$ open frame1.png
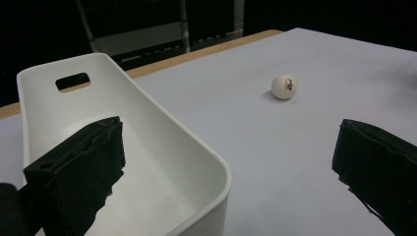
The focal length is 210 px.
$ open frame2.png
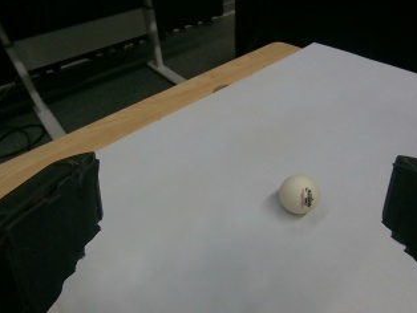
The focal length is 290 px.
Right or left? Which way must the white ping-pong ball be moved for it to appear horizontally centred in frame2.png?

Left.

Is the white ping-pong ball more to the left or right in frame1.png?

Right.

